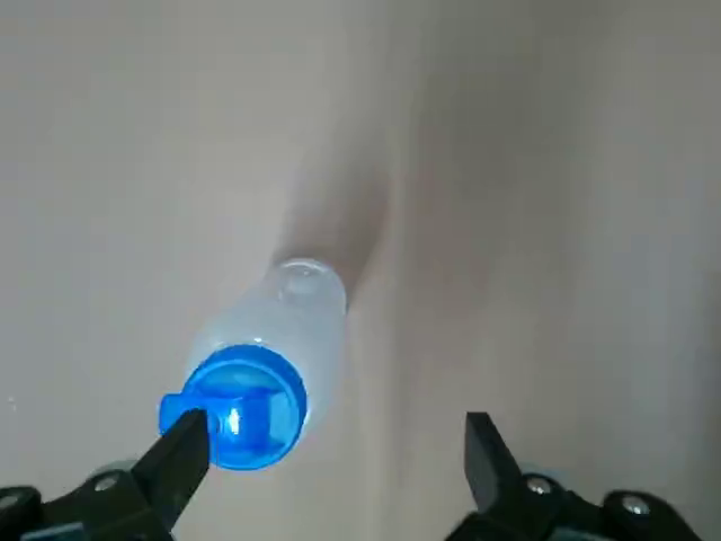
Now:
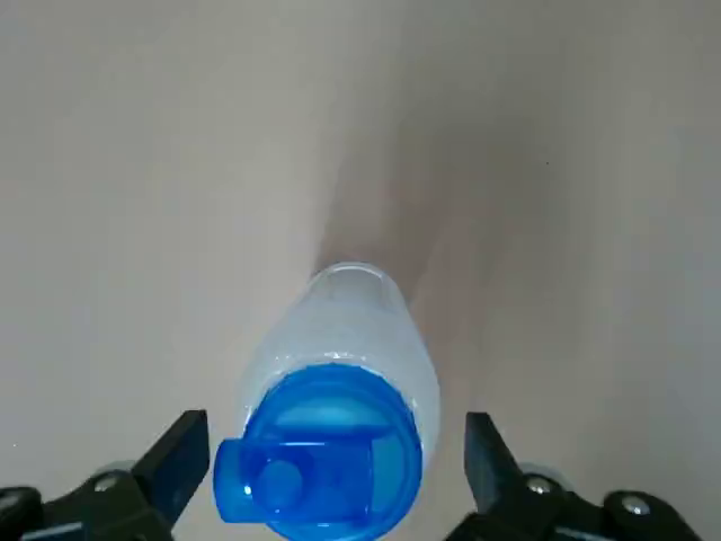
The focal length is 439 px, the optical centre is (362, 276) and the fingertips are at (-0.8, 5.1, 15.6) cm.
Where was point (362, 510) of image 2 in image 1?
[261, 441]
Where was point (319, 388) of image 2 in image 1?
[237, 360]
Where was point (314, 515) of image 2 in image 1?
[230, 445]
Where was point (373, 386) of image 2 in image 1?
[273, 360]
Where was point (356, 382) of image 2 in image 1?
[261, 357]
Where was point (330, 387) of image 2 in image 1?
[244, 360]
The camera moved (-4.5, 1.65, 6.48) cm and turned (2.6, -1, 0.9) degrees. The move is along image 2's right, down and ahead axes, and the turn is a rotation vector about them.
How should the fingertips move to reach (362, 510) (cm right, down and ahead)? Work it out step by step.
In image 1: (261, 441)
Lens distortion: small
Without the rotation = (261, 441) rotated by (-2.6, 1, -0.9) degrees = (270, 465)
Shift in x = 270 - 362 = -92 px
Pixels from centre = 270 - 362 = -92 px
Depth = (focal length · move right - pixels from centre · move ahead) / shift = (439 · (-4.5) - (-92) · 6.48) / (-92) = (-1975.5 - (-596.16)) / (-92) = -1379.34 / (-92) = 15.0 cm
Right of the camera = (x - centre x) · depth / focal length = (362 - 362) · 15.0 / 439 = 0.0 cm
Down from the camera = (y - centre y) · depth / focal length = (510 - 276) · 15.0 / 439 = 8.0 cm
Offset = (right, down, depth) - fingertips = (0.0, 8.0, 15.0) - (-0.8, 5.1, 15.6) = (0.8, 2.9, -0.6) cm
Between the fingers? no
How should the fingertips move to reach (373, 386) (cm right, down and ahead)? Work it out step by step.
In image 1: (273, 360)
Lens distortion: small
Without the rotation = (273, 360) rotated by (-2.6, 1, -0.9) degrees = (282, 382)
Shift in x = 282 - 373 = -91 px
Pixels from centre = 282 - 362 = -80 px
Depth = (focal length · move right - pixels from centre · move ahead) / shift = (439 · (-4.5) - (-80) · 6.48) / (-91) = (-1975.5 - (-518.4)) / (-91) = -1457.1 / (-91) = 16.0 cm
Right of the camera = (x - centre x) · depth / focal length = (373 - 362) · 16.0 / 439 = 0.4 cm
Down from the camera = (y - centre y) · depth / focal length = (386 - 276) · 16.0 / 439 = 4.0 cm
Offset = (right, down, depth) - fingertips = (0.4, 4.0, 16.0) - (-0.8, 5.1, 15.6) = (1.2, -1.1, 0.4) cm
Between the fingers? maybe
